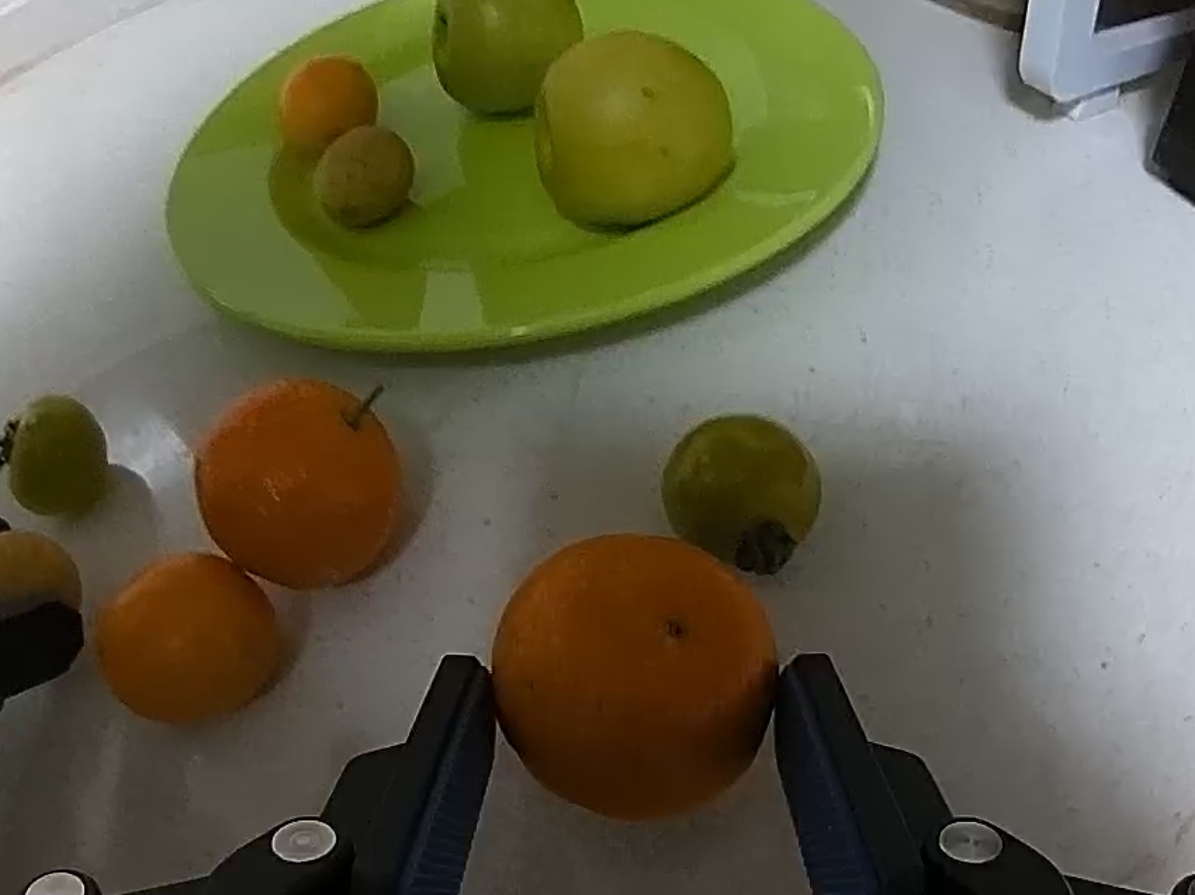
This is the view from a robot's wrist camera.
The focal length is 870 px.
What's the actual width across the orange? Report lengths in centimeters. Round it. 4 centimeters
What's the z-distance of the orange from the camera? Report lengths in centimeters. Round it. 11 centimeters
